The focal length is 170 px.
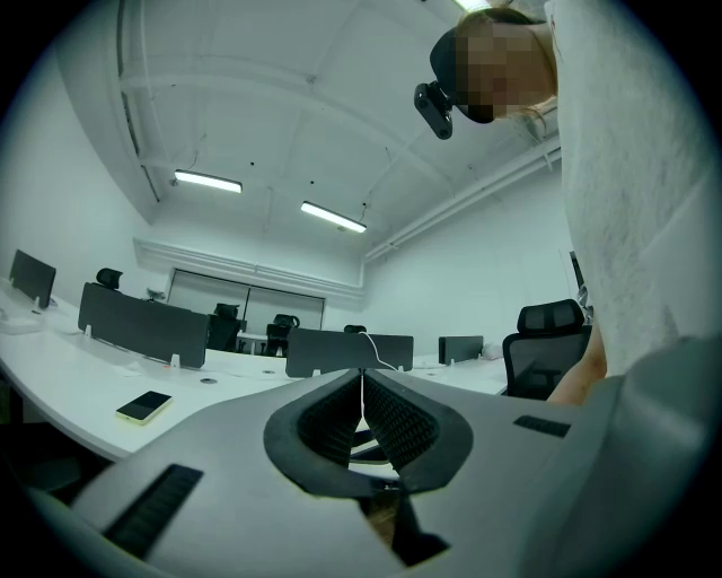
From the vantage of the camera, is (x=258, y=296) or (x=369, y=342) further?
(x=258, y=296)

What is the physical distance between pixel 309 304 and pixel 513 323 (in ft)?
13.59

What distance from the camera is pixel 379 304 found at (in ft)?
12.80

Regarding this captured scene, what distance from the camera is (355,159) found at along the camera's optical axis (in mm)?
2348

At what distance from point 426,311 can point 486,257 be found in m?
1.26

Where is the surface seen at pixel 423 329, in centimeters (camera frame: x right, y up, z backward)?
(105.6, -70.1, -274.0)

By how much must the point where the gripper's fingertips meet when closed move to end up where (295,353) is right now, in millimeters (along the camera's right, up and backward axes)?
(-319, -259, -634)

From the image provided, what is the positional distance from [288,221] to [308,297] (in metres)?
1.95

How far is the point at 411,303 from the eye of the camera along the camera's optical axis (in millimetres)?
3109

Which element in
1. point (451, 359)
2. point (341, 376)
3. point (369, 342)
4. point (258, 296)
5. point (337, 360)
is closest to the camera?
point (341, 376)

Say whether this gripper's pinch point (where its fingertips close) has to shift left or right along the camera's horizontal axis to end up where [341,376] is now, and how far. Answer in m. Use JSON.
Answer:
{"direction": "left", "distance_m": 0.020}

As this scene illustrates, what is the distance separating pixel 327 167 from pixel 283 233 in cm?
195.6

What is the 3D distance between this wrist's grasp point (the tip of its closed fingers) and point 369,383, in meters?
0.02

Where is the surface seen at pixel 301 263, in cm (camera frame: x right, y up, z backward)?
(-140.0, 57.0, -387.8)

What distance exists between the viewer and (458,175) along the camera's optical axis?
88.60 inches

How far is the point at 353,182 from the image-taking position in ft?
9.11

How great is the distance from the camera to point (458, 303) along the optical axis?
2.30 metres

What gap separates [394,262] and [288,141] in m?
3.04

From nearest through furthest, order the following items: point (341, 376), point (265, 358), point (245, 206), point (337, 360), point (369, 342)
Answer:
point (341, 376) < point (337, 360) < point (369, 342) < point (265, 358) < point (245, 206)

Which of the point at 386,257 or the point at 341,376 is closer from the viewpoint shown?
the point at 341,376

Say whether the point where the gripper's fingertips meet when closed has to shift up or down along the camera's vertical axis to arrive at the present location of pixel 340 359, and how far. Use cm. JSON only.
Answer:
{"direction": "down", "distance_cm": 32.4}

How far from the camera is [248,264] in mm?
3101

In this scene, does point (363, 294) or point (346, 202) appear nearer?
point (346, 202)

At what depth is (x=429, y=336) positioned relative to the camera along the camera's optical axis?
2615 mm

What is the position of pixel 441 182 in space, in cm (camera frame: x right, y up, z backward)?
(130.7, 171.3, -235.9)

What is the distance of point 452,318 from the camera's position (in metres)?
2.33

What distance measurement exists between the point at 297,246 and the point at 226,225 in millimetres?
1759
